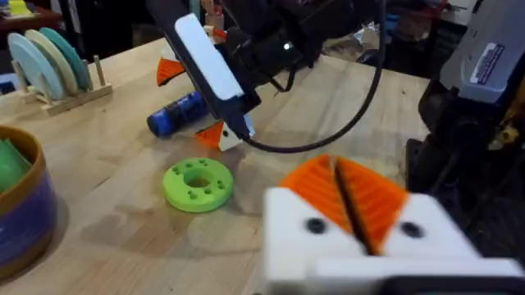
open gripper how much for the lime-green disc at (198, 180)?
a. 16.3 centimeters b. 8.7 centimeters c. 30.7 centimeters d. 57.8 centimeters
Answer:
b
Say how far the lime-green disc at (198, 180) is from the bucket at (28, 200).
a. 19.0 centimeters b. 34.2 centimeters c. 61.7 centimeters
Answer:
a
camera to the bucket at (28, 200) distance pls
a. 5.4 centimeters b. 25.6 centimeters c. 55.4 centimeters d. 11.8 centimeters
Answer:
b
